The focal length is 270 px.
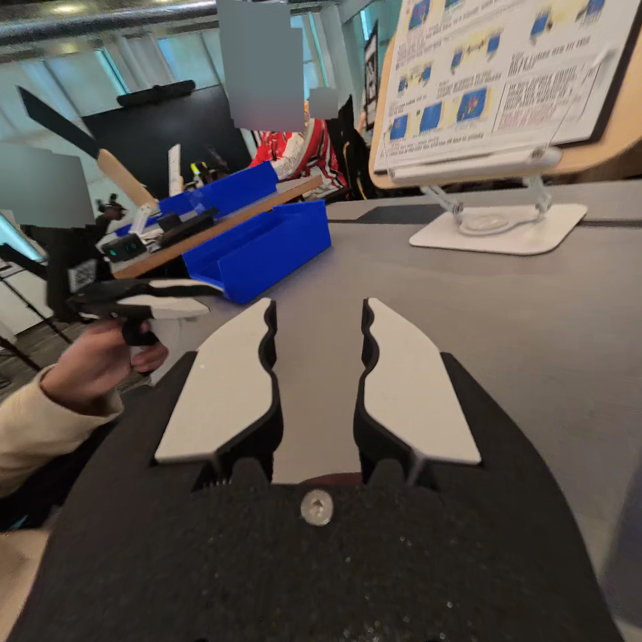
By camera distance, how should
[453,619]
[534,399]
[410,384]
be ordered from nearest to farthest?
[453,619] < [410,384] < [534,399]

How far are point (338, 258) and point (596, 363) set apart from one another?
16.98 inches

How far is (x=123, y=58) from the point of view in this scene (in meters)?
3.710

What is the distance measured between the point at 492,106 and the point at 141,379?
2.080 metres

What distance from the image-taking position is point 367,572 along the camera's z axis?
0.042 m

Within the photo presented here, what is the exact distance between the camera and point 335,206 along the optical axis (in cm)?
96.0

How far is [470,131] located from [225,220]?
2.279ft

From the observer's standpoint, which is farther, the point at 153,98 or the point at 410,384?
the point at 153,98

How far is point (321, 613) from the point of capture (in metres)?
0.038

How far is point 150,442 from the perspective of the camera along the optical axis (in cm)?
6.4

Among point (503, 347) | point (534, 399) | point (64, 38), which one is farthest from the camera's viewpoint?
point (64, 38)

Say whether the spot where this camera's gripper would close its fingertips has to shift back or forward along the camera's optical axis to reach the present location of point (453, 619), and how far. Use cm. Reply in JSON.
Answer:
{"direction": "back", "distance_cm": 10.6}

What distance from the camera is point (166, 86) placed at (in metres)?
3.034

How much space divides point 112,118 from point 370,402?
435.6 centimetres

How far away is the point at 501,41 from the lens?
0.310 meters

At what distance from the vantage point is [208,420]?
69mm

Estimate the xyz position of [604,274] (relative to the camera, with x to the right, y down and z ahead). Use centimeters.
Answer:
(31.2, -5.1, 29.7)

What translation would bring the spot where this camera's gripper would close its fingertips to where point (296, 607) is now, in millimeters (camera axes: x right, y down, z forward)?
(-3, 51, -105)

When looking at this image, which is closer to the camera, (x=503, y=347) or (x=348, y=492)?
(x=348, y=492)

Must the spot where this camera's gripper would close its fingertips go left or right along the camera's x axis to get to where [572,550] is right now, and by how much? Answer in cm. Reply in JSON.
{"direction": "right", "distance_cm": 4.5}

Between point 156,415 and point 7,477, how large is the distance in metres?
0.452

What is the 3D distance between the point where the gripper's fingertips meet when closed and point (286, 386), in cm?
19.6

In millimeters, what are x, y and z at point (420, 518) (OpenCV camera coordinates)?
(18, 35, 48)

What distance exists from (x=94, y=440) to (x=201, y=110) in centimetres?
434.4

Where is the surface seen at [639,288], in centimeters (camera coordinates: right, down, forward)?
(31.6, -3.3, 26.8)

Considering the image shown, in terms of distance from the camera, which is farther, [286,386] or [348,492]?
[286,386]

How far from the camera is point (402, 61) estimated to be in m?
0.411
